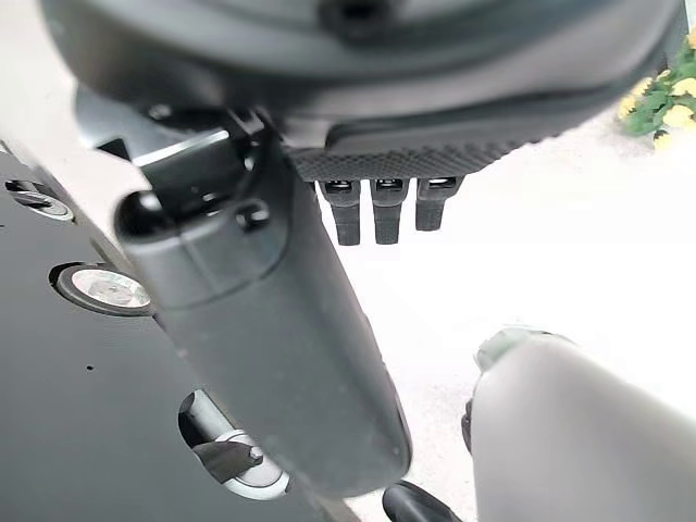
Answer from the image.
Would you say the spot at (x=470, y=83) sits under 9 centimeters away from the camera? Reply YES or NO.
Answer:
YES
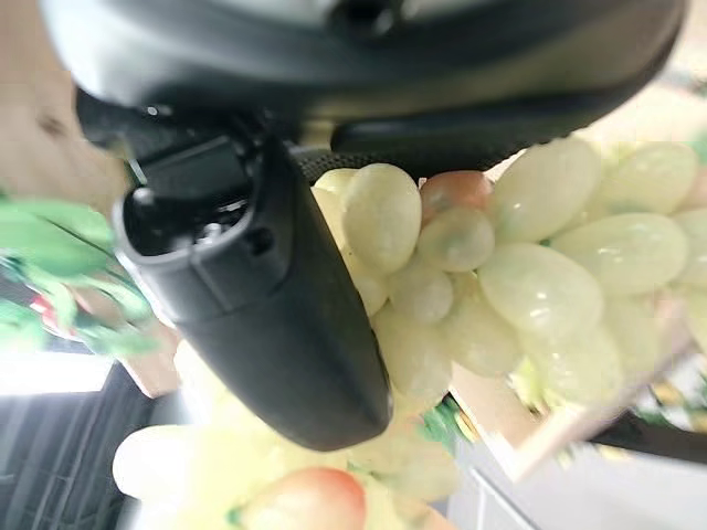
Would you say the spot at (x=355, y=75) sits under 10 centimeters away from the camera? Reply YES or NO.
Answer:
YES
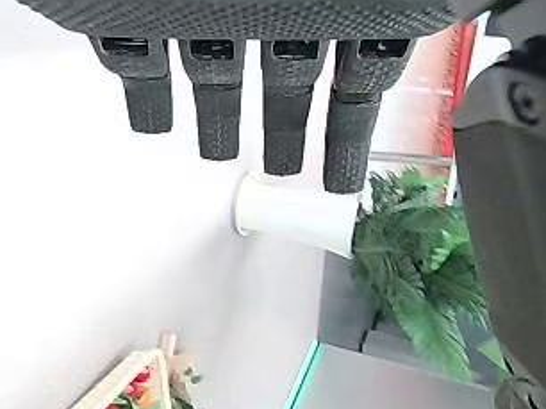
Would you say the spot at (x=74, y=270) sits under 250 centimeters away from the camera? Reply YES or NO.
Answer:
YES
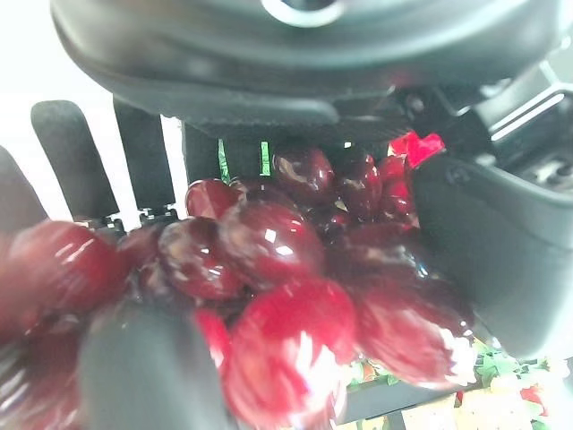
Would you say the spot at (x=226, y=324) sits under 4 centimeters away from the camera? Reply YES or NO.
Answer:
NO
